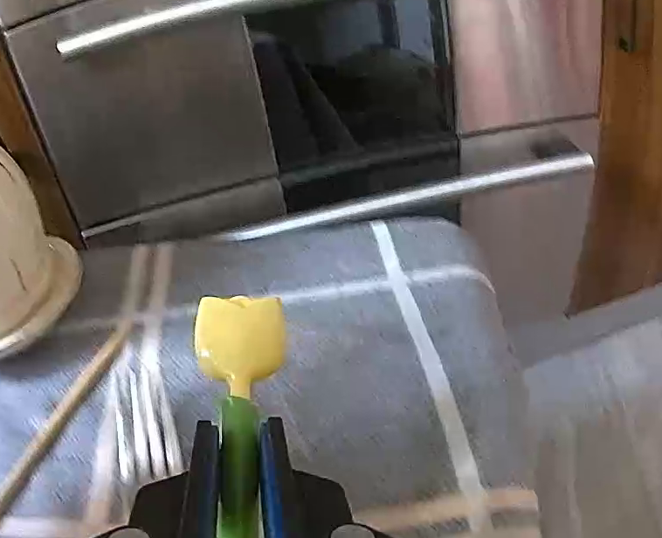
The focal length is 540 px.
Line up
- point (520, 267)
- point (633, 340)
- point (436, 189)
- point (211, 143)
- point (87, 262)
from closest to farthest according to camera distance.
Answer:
1. point (87, 262)
2. point (211, 143)
3. point (436, 189)
4. point (520, 267)
5. point (633, 340)

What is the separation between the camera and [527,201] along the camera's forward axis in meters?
0.603

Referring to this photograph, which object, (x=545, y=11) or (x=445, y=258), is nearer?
(x=445, y=258)

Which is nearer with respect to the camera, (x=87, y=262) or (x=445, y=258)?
(x=445, y=258)

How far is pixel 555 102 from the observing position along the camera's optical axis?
546mm

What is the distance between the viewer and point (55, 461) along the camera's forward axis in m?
0.186

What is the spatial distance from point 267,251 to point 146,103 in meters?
0.245

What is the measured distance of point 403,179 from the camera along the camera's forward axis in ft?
1.817

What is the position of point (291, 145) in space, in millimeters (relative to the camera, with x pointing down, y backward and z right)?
(-117, -502, -35)

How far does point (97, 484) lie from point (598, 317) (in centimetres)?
81.5

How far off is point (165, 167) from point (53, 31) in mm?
165

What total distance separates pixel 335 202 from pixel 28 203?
358 millimetres

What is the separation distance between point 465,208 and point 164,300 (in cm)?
40.9

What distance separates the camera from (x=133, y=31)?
1.181 feet

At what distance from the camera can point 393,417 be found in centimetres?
19.2

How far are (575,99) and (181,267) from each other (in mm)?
493

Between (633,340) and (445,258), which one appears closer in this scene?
(445,258)

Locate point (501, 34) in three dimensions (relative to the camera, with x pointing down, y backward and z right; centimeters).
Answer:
(-23.3, -48.6, 17.8)

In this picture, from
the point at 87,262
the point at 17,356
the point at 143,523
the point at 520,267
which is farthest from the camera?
the point at 520,267

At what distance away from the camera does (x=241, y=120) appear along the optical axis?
1.551 feet

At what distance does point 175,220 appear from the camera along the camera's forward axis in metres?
0.507

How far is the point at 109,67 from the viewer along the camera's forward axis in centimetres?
40.7

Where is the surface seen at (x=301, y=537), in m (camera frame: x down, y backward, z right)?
(0.043, -0.079, -0.003)
